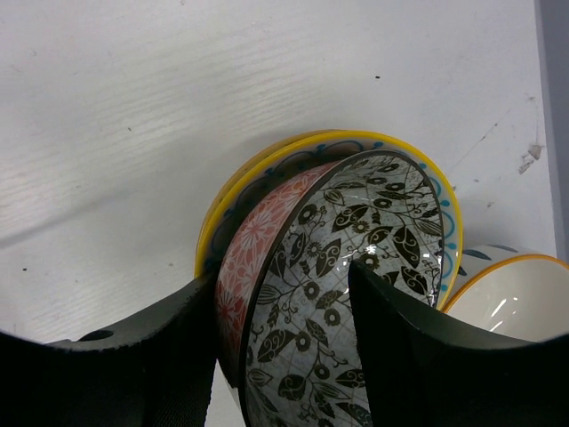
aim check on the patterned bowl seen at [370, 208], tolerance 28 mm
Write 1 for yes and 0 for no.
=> 0
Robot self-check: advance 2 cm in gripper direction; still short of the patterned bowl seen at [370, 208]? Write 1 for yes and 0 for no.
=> 1
